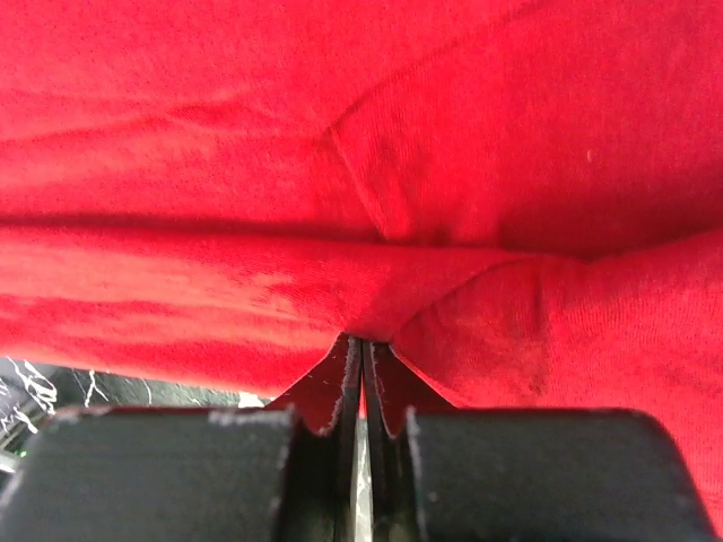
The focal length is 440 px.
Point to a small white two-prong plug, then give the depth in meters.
There isn't a small white two-prong plug in this view.
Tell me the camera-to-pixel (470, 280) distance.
0.120 m
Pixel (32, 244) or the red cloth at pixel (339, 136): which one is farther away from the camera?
pixel (32, 244)
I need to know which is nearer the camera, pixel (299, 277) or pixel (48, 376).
pixel (299, 277)
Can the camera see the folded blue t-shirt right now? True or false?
false
